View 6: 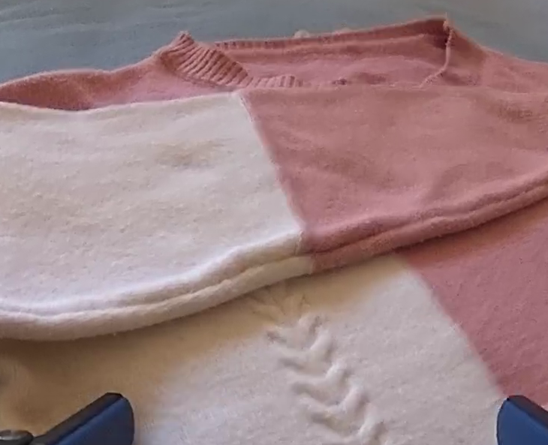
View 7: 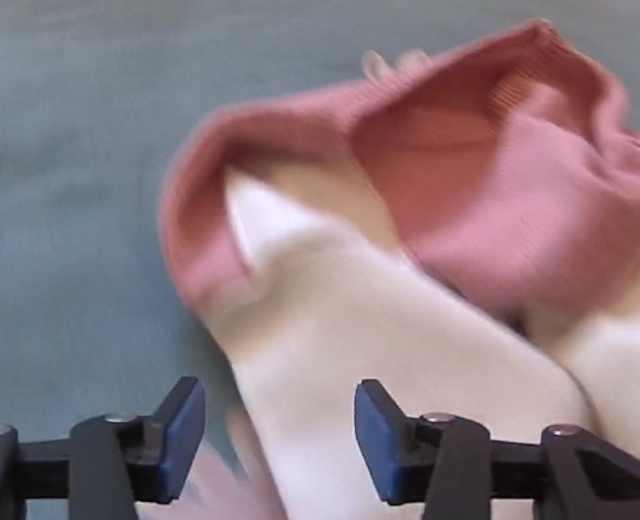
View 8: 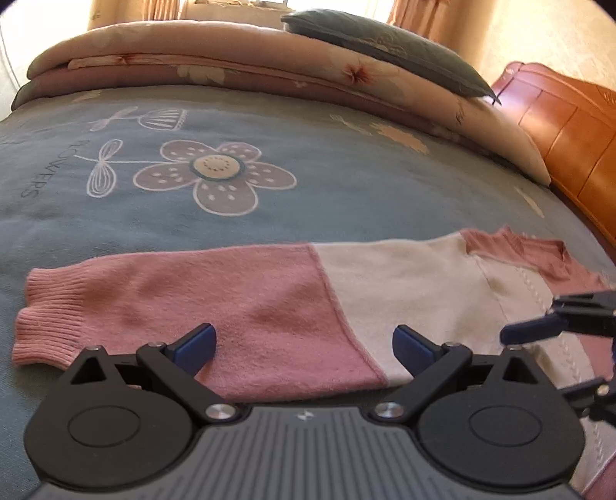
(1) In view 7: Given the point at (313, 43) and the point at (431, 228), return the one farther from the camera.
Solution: I'd go with the point at (313, 43).
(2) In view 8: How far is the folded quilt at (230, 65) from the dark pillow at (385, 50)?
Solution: Roughly 426 mm.
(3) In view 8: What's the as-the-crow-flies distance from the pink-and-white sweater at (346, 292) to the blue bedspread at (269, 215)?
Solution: Close to 105 mm.
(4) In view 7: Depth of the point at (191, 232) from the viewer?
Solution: Around 244 mm.
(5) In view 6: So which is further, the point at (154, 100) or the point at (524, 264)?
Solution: The point at (154, 100) is more distant.
